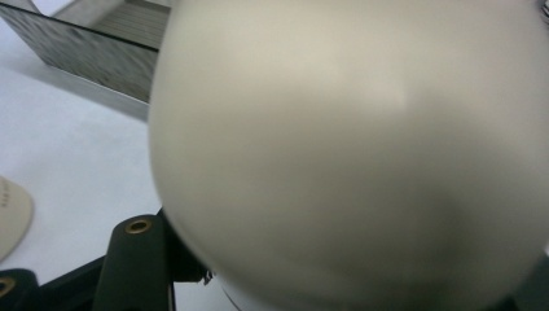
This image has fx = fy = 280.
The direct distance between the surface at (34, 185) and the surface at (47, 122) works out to 7.0 cm.
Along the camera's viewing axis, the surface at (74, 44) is 24.6 cm out.
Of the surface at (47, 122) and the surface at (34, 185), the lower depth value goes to the surface at (34, 185).
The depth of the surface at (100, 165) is 24.1 cm.
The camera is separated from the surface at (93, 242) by 20.6 cm.
